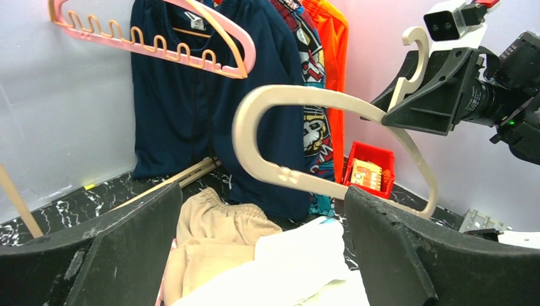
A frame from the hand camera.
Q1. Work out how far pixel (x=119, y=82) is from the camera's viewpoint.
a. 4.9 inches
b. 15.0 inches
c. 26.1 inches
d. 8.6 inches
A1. c

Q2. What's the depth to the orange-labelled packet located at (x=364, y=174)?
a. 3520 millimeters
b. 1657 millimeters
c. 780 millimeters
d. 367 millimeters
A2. c

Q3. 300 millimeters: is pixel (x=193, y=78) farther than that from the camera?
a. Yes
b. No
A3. a

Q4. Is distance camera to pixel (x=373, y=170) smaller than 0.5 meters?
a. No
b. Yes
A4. a

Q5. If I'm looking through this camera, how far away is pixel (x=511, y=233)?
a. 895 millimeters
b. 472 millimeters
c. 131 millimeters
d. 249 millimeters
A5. b

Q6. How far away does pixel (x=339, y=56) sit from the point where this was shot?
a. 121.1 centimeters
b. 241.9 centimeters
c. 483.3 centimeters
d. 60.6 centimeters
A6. d

